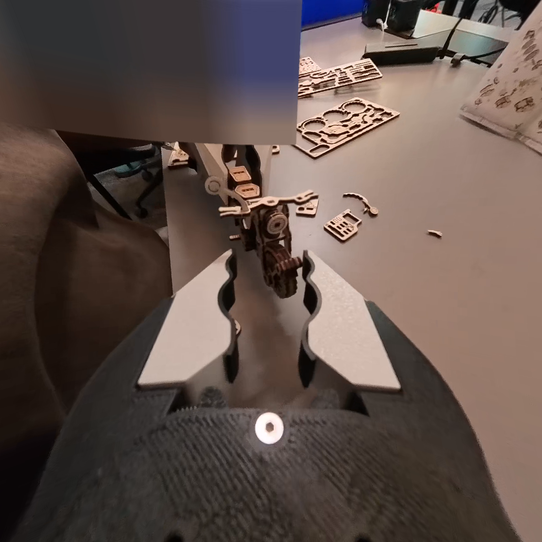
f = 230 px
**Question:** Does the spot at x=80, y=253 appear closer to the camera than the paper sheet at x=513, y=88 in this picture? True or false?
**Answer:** true

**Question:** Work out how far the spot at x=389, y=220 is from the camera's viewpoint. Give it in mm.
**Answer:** about 234 mm

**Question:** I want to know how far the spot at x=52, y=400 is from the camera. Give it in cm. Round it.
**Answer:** about 13 cm

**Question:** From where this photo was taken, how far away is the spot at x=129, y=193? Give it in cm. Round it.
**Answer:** about 152 cm

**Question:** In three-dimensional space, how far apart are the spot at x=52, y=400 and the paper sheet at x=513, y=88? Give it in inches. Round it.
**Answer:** about 21 in

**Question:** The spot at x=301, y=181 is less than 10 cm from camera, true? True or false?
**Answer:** false

